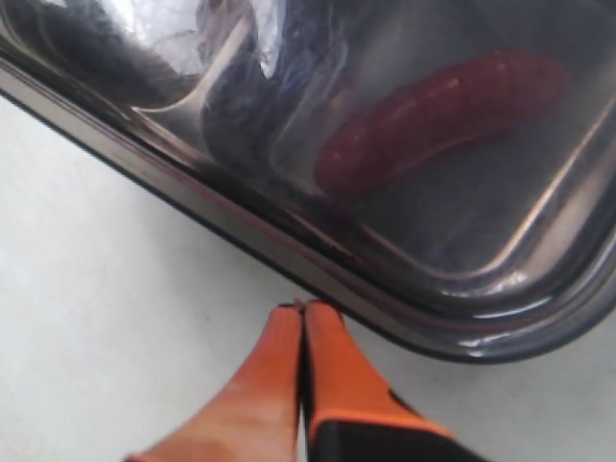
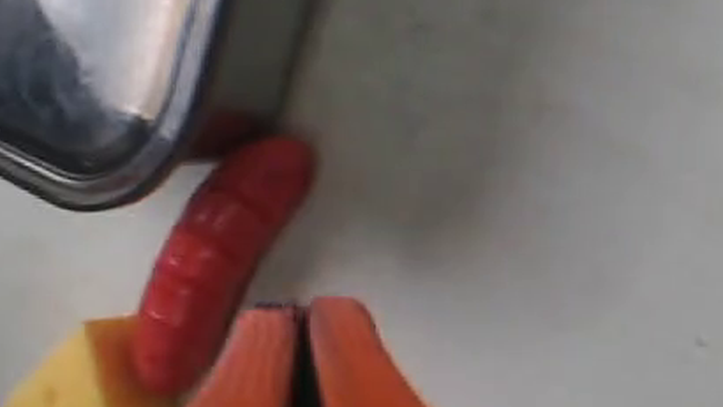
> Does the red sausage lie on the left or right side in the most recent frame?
Left
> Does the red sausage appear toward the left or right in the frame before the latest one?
Right
